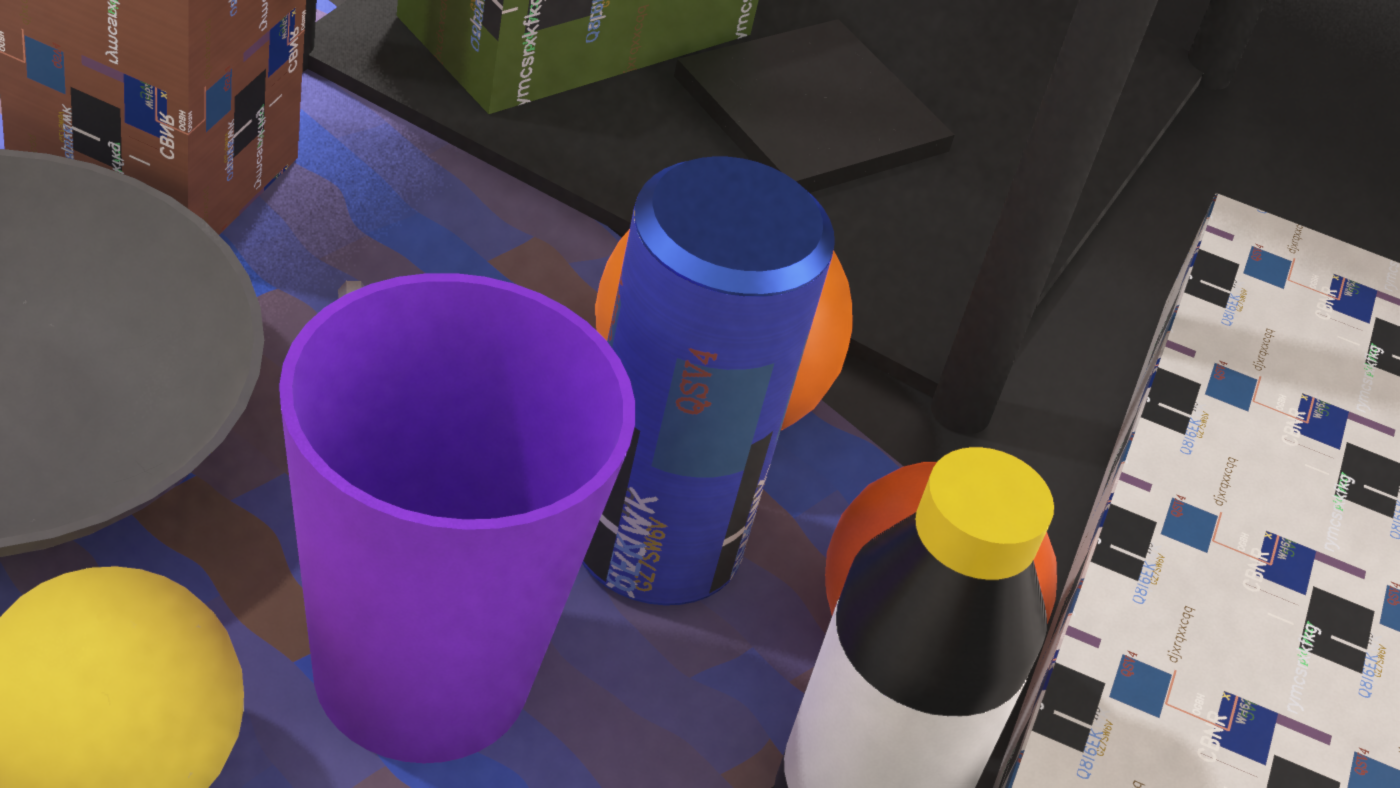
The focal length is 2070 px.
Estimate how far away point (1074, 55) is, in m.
0.58
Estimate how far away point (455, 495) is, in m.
0.58
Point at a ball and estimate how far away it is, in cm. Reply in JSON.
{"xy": [115, 685], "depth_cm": 48.8}
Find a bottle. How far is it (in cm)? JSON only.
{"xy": [929, 636], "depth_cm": 49.3}
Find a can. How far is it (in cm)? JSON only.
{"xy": [705, 368], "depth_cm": 54.0}
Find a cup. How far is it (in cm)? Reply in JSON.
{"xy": [445, 443], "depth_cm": 56.4}
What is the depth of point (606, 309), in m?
0.64
